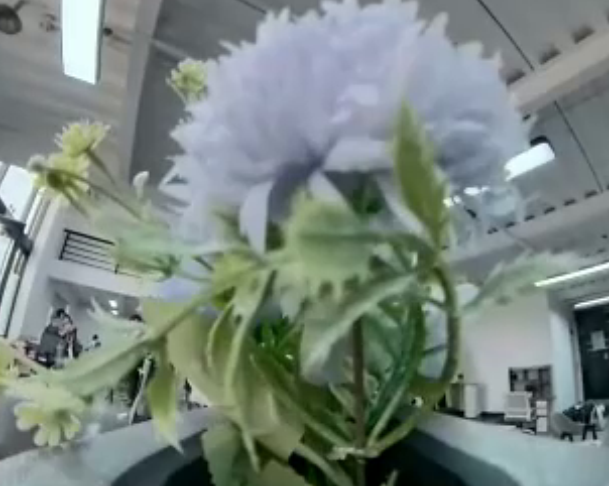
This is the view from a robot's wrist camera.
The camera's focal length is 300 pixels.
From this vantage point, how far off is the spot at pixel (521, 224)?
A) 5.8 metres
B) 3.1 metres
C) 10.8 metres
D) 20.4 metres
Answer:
B
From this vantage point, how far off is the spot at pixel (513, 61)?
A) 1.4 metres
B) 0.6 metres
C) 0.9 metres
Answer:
A
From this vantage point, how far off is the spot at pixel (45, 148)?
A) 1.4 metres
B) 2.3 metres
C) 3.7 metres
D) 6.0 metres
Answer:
B
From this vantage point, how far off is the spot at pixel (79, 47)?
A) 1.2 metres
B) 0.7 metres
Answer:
A
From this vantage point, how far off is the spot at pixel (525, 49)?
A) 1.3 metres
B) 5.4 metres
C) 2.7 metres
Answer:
A
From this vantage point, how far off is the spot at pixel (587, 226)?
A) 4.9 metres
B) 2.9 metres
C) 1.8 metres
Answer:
B
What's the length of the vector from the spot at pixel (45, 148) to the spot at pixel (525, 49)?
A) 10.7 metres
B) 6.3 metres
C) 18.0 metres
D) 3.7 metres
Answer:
D
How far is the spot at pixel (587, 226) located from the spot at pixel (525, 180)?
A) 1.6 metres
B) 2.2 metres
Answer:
A
